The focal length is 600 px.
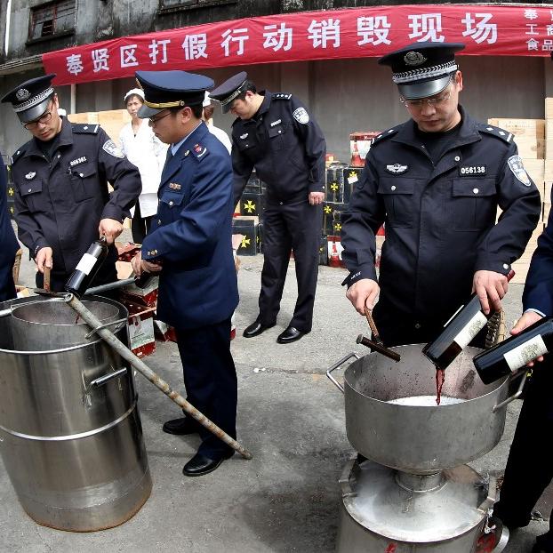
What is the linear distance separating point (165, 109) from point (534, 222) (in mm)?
1655

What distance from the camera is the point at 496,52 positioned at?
25.8 ft

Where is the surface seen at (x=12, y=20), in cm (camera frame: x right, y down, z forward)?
(-661, -641, 1502)

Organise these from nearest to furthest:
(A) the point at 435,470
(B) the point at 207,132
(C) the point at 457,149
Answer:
(A) the point at 435,470
(C) the point at 457,149
(B) the point at 207,132

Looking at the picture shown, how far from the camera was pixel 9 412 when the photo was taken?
257 centimetres

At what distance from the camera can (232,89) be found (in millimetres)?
4469

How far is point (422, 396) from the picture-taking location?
2.22 m

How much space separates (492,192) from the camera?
240 cm

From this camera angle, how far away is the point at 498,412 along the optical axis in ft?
6.00

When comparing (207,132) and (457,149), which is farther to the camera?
(207,132)

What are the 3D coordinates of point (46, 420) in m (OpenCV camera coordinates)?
(-0.96, 0.60, 2.50)

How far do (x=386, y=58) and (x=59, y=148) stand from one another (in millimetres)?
2025

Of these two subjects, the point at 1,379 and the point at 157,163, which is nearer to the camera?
the point at 1,379

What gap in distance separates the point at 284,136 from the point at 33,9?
12473 mm

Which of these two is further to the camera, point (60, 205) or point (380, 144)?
point (60, 205)

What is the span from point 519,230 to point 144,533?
2081 millimetres

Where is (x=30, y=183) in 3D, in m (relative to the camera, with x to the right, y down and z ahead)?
(-1.43, -0.54, 3.48)

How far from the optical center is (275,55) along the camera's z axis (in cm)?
903

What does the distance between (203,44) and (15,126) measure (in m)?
7.99

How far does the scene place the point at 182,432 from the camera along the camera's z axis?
3564 millimetres

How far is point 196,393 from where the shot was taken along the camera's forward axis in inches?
123

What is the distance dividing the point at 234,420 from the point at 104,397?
0.90 meters

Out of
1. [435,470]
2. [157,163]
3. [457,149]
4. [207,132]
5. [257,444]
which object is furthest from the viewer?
[157,163]
